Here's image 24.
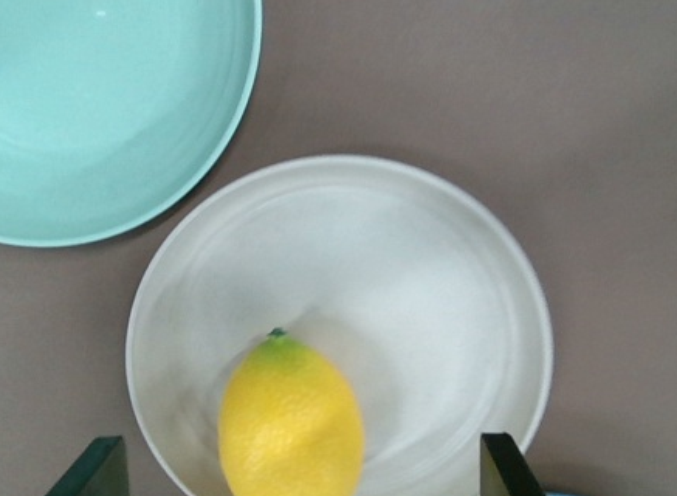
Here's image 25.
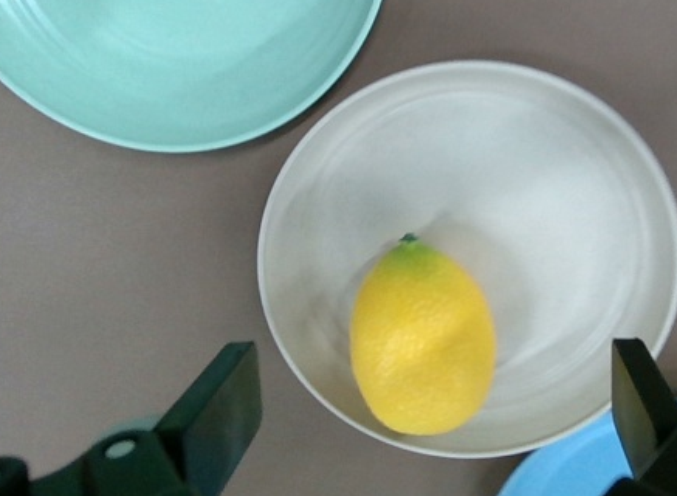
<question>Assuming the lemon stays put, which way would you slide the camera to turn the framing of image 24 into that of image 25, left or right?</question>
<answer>left</answer>
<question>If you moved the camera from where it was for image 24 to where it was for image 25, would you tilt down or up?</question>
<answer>down</answer>
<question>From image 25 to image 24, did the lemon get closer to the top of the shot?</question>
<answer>no</answer>
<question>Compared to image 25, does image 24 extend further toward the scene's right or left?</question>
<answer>right</answer>
